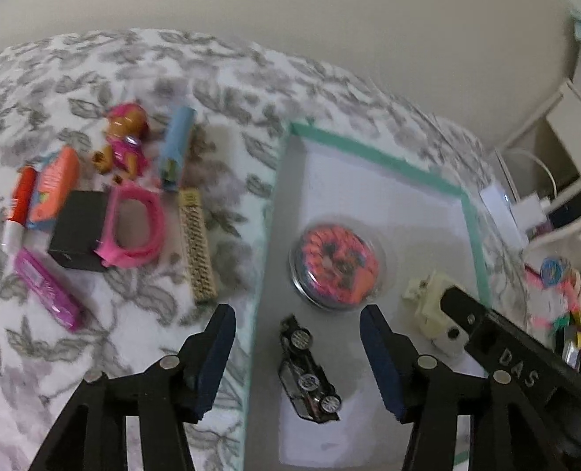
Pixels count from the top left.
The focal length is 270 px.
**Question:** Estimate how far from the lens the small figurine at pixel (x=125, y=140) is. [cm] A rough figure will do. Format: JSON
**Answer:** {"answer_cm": 18}

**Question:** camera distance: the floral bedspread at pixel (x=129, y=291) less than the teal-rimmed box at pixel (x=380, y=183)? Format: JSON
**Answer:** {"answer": true}

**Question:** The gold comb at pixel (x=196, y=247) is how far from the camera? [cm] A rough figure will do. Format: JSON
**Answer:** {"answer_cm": 17}

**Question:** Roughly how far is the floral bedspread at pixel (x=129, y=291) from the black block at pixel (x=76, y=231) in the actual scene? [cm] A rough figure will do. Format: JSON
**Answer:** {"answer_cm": 5}

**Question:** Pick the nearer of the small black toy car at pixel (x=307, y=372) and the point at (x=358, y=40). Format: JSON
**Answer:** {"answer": "small black toy car at pixel (x=307, y=372)"}

